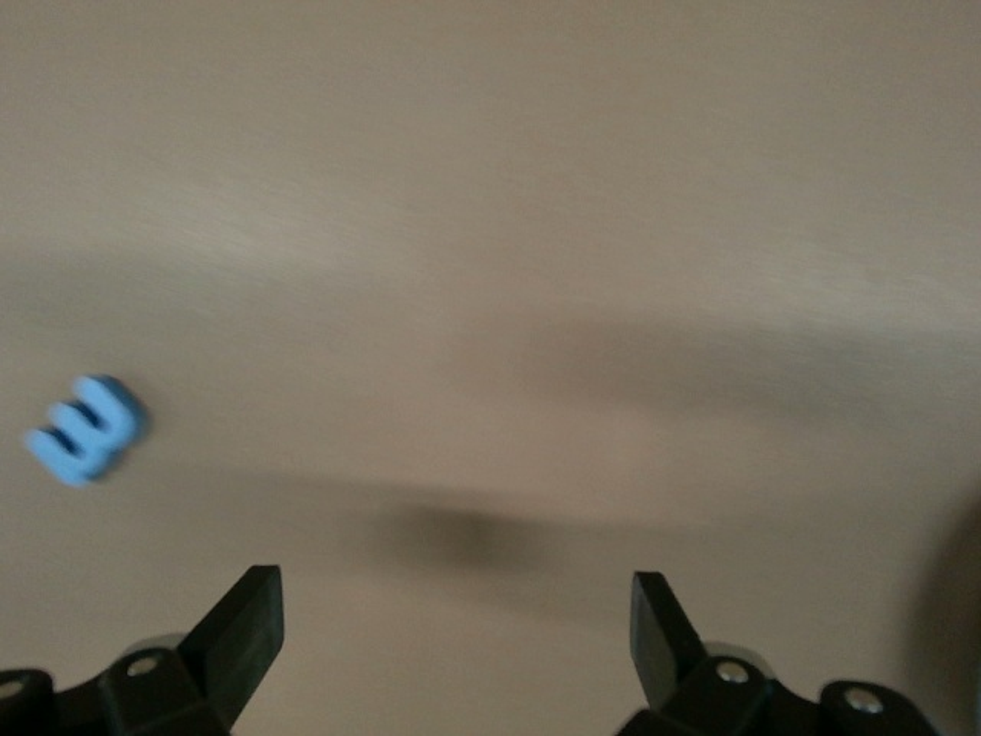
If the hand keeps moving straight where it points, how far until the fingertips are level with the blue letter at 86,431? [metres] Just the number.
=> 0.045
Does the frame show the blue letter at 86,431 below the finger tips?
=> no
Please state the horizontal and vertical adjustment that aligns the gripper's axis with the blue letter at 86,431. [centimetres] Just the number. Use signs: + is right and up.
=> [-13.3, 3.8]
